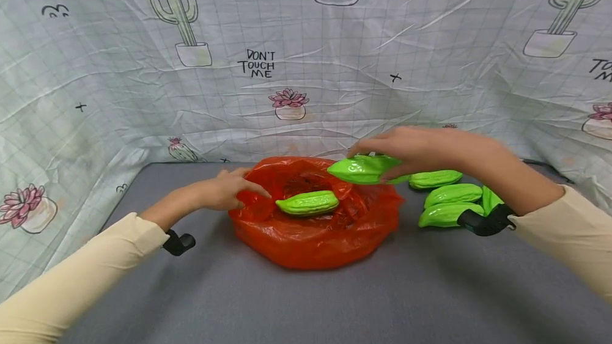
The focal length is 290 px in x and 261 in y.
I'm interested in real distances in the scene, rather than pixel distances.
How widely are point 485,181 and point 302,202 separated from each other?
0.330 meters

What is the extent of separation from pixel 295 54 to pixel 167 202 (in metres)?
0.366

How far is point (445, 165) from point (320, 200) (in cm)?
28.0

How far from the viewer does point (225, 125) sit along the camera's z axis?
651mm

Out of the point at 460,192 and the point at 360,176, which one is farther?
the point at 460,192

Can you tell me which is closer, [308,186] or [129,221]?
[129,221]

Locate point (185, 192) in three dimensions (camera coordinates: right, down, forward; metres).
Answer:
(-0.169, 0.032, 0.402)

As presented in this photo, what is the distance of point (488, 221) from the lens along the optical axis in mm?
336

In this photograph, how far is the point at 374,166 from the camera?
425 millimetres

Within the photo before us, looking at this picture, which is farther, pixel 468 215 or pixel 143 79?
pixel 143 79

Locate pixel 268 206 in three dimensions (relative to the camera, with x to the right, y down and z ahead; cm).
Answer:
(-7.7, 7.8, 58.1)

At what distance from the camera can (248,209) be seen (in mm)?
556

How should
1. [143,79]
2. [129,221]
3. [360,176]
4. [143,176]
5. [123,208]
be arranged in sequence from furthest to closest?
[143,176] > [123,208] > [143,79] > [360,176] > [129,221]

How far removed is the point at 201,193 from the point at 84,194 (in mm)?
319

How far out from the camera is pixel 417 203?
23.80 inches

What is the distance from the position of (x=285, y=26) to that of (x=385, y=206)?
38.2 cm

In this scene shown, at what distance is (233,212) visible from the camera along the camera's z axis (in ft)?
1.667

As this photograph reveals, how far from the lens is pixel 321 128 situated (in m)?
0.662

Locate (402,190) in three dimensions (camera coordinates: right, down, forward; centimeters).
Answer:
(21.3, 4.5, 63.2)

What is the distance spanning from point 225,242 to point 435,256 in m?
0.393

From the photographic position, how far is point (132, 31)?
0.491 metres

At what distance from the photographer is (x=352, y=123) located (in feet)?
2.130

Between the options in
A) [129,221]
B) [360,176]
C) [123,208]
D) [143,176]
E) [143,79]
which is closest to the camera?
[129,221]
